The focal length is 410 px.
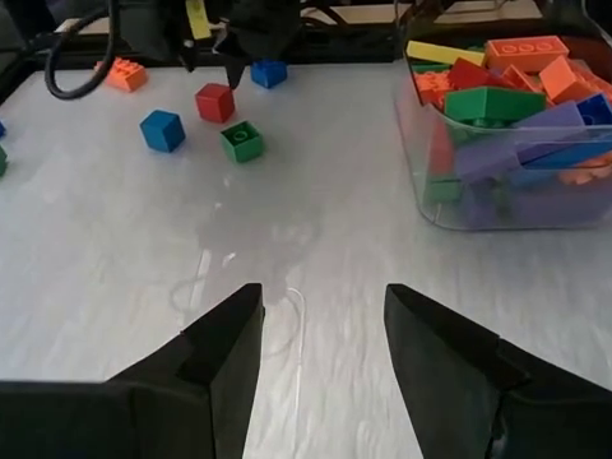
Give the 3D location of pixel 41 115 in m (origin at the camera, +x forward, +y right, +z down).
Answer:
(0.490, -0.331, -0.143)

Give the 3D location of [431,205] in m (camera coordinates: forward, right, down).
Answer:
(0.347, 0.102, -0.019)

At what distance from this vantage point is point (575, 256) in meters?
0.325

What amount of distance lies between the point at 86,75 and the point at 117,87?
7.7 cm

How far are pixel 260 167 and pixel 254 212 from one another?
6.0 cm

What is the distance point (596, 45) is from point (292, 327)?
0.374 metres

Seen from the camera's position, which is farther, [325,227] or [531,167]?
[325,227]

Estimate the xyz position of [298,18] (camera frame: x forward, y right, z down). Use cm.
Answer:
(35.2, -0.7, -17.9)

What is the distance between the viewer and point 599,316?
292mm

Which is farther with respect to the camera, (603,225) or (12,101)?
(12,101)

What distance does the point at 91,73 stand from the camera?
0.552m

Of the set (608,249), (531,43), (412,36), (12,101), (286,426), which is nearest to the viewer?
(286,426)

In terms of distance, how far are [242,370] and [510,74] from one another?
1.203ft

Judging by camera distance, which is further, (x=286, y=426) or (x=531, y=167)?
(x=531, y=167)

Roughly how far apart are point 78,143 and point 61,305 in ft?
0.719

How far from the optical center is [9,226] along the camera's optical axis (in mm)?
368

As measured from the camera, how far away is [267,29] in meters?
0.334

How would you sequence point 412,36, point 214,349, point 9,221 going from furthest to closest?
1. point 412,36
2. point 9,221
3. point 214,349

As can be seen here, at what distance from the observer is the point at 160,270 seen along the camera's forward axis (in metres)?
0.329

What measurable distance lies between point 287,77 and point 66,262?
33.3cm

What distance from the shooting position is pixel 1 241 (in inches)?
14.03

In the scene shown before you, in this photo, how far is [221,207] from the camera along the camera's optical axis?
0.373m

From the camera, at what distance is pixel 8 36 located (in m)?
2.697
